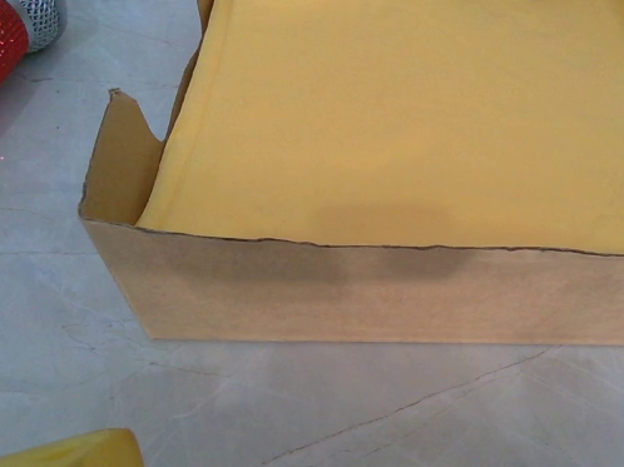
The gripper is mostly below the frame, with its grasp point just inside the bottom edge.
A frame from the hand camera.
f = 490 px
Between the shallow cardboard box at (427, 294) and the yellow sheet at (427, 119), my fingertips are closest to the shallow cardboard box.
